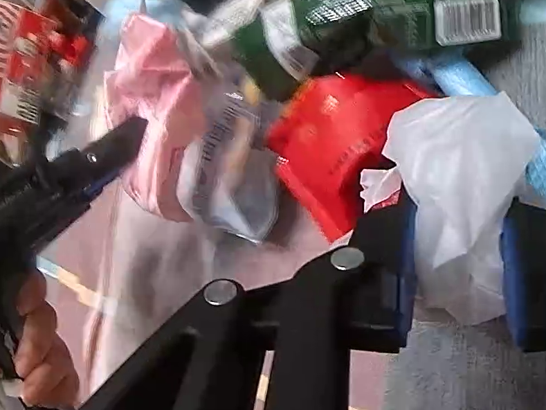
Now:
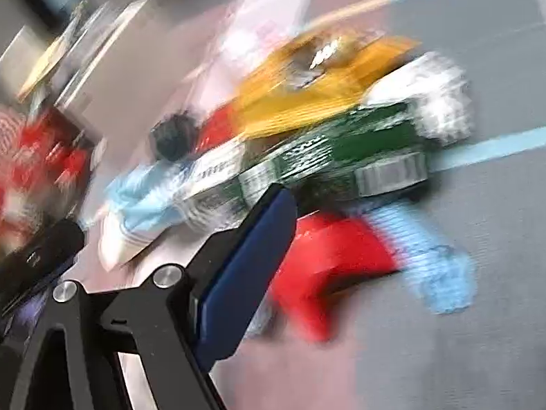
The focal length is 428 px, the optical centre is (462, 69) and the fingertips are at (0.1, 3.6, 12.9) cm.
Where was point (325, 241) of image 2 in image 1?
[370, 106]
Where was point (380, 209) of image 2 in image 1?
[445, 68]
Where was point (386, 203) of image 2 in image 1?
[451, 61]
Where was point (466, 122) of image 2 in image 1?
out of view
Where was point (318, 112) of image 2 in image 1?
out of view
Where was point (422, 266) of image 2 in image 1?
[505, 147]
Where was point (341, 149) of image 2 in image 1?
out of view
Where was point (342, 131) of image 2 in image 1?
out of view
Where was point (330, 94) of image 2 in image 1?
out of view
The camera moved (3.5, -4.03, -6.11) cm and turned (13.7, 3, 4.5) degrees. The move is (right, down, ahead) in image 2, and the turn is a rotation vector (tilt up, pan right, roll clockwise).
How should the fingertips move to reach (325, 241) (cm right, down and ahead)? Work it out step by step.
In image 1: (370, 106)
Lens distortion: too large to triangulate
Depth ~ 23.0 cm
Right of the camera ~ -8.2 cm
Down from the camera ~ 10.2 cm
From the fingertips = (right, down, depth) - fingertips = (-8.2, 10.2, 23.0) - (0.1, 3.6, 12.9) = (-8.3, 6.6, 10.1) cm
Would closing now pinch that exact spot? no
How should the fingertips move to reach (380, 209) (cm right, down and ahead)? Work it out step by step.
In image 1: (445, 68)
Lens distortion: too large to triangulate
Depth ~ 25.2 cm
Right of the camera ~ -5.1 cm
Down from the camera ~ 8.7 cm
From the fingertips = (right, down, depth) - fingertips = (-5.1, 8.7, 25.2) - (0.1, 3.6, 12.9) = (-5.2, 5.1, 12.3) cm
Would closing now pinch that exact spot? no
